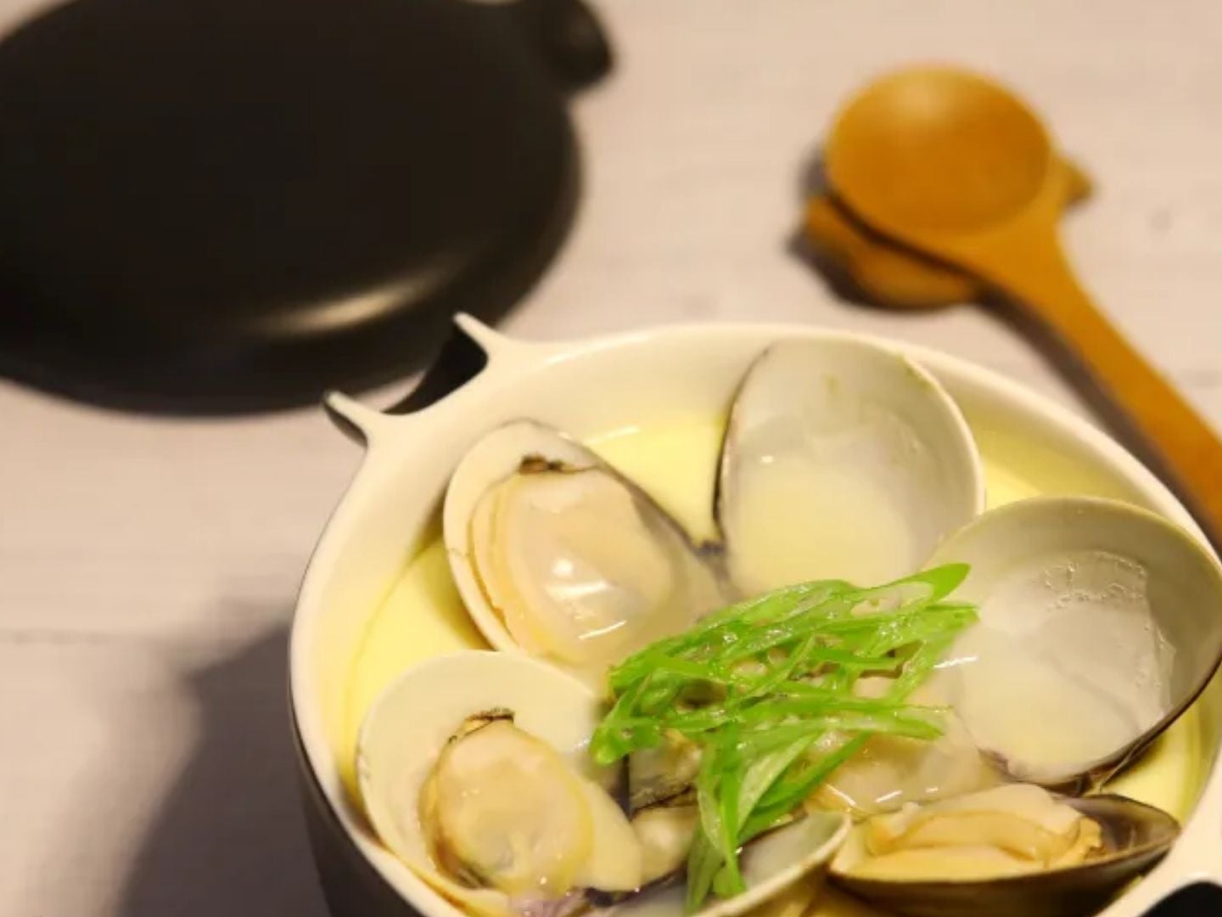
Compared to 3 inches, is the clam located at (1079,635) wider? True or false? False
If I drew a straight line from the wooden spoon located at (1011,244) to the green onion garnish located at (781,700), how long would it be? 6 inches
